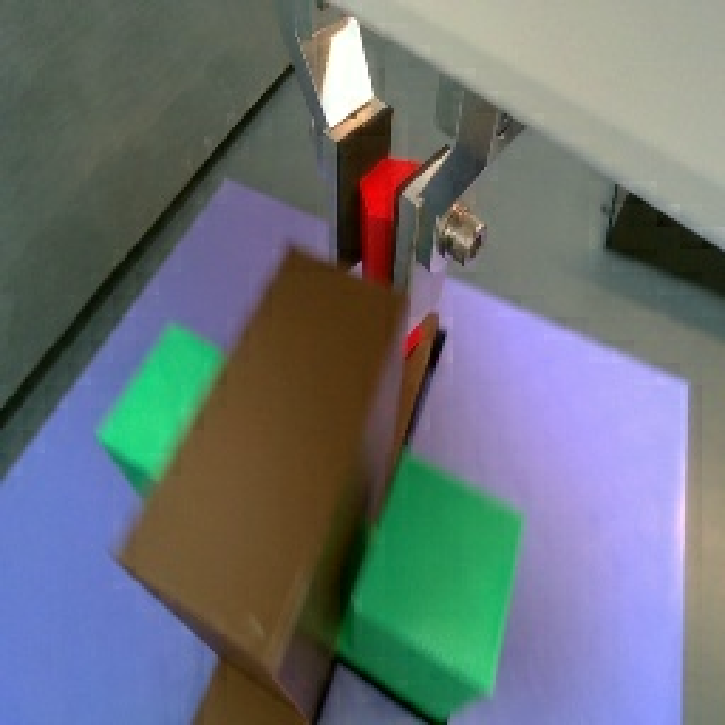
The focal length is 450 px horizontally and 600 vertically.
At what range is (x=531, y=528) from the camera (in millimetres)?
156

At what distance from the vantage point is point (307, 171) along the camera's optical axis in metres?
0.327

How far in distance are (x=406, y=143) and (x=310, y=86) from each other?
0.239 m

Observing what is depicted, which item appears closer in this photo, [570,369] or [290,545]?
[290,545]

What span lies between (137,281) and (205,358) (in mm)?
190

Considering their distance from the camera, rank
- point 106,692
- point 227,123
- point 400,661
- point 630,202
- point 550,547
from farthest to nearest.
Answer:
point 227,123 > point 630,202 > point 550,547 > point 106,692 > point 400,661

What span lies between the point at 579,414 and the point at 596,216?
0.180 meters

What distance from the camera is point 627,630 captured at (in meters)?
0.141

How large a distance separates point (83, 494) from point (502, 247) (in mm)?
256

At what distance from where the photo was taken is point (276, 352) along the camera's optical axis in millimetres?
90

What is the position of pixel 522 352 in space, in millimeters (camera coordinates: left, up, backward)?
(-72, 4, -189)

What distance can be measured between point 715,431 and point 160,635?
0.274 metres

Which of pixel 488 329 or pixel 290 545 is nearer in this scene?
pixel 290 545

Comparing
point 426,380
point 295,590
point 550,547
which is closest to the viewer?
point 295,590

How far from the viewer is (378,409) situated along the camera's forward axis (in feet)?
0.301

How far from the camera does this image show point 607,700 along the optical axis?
133 mm

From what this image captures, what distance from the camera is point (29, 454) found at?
16.6 cm

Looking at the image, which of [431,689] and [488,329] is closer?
[431,689]

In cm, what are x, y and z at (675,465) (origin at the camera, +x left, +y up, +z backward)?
(-12.2, -2.8, -16.6)

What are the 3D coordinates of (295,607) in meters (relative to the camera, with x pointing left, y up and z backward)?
(0.009, -0.029, -0.070)

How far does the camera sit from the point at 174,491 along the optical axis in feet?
0.253

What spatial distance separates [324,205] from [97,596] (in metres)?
0.228

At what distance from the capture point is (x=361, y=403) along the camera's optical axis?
8.5cm
